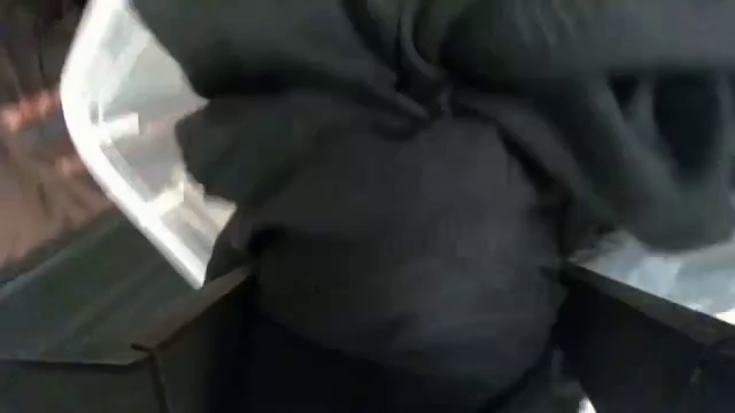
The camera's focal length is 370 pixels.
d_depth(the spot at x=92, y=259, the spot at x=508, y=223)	150.6 centimeters
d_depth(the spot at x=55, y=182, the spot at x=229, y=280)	45.7 centimeters
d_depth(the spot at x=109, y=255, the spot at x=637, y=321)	155.4 centimeters
